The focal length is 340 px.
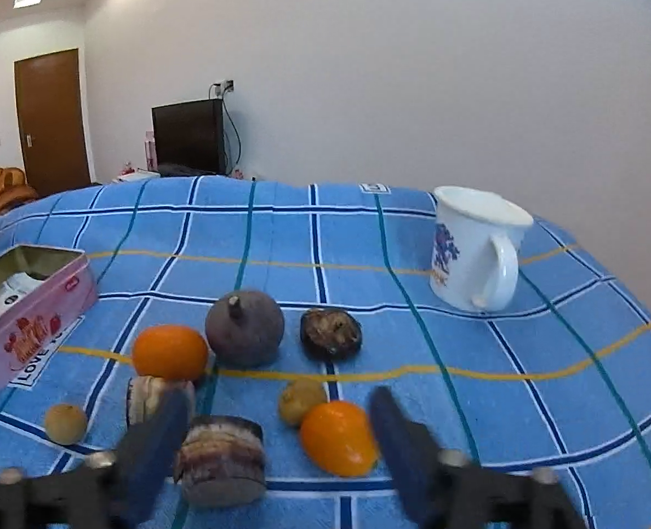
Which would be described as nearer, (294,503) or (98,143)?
(294,503)

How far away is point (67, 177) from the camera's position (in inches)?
130.03

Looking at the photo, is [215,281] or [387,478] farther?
[215,281]

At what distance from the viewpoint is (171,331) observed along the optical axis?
0.594 feet

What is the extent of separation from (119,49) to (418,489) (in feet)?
12.027

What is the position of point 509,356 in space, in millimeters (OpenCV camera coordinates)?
(153, 69, 238)

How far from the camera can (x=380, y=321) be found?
262mm

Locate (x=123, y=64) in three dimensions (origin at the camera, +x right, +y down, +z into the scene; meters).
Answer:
(-1.771, -1.973, 2.325)

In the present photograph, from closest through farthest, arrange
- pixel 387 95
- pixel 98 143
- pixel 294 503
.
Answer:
pixel 294 503 < pixel 387 95 < pixel 98 143

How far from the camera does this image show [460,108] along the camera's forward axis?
3.496ft

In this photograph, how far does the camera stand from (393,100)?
121.0 cm

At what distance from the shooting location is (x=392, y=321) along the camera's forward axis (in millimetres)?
262

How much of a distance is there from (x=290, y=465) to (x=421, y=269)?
0.263m

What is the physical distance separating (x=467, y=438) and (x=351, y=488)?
0.072 metres

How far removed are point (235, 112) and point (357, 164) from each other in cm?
82.4

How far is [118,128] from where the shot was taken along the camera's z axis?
8.932 ft

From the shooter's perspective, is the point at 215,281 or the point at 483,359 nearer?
the point at 483,359

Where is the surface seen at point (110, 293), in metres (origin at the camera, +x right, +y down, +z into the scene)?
(-0.202, 0.023, 0.271)

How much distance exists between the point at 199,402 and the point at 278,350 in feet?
0.225

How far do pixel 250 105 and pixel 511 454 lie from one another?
1.858 meters

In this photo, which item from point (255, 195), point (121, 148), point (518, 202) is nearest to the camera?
point (255, 195)

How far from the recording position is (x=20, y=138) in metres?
2.593

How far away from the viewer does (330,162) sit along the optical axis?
149.2cm
